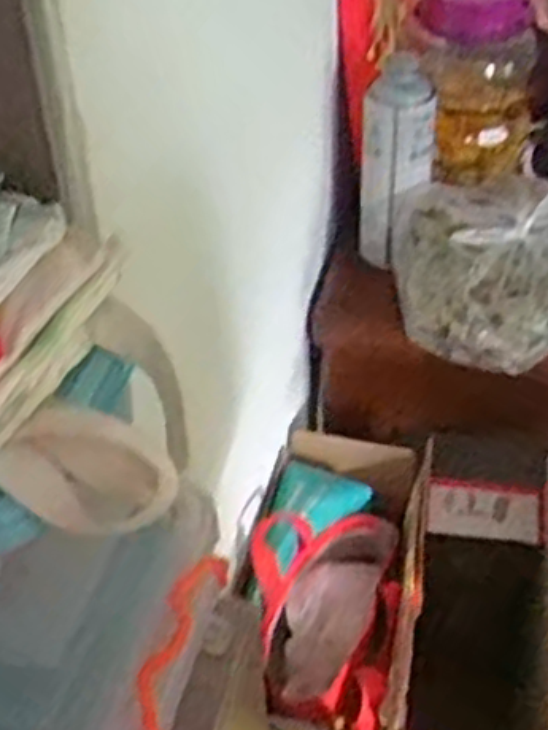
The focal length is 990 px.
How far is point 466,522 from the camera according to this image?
1105 millimetres

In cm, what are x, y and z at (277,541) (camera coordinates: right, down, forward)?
(0.3, 17.0, 96.0)

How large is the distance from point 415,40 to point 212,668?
0.73 metres

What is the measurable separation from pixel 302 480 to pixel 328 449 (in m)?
0.05

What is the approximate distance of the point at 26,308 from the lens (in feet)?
1.43

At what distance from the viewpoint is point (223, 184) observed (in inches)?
42.90

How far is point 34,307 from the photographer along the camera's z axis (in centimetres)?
43.9

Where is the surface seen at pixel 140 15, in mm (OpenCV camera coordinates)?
(-142, -372, 1035)

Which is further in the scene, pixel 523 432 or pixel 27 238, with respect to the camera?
pixel 523 432

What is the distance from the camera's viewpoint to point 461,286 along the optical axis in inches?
40.40

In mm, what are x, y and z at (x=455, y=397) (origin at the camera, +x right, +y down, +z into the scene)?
(215, 38, 1172)

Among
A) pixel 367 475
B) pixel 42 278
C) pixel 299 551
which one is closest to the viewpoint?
pixel 42 278

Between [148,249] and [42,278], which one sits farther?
[148,249]

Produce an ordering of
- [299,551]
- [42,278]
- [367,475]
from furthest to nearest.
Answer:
[367,475] → [299,551] → [42,278]

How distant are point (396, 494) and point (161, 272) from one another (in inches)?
14.05

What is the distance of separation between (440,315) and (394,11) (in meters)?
0.43

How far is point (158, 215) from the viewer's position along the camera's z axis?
1083mm

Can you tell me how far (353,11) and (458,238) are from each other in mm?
296

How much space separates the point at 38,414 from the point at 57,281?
6.3cm

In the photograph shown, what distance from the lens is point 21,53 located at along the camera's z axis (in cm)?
44.6

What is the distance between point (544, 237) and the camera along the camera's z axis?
1.07 metres

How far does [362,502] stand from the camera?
1034mm

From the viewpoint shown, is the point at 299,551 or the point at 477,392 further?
the point at 477,392
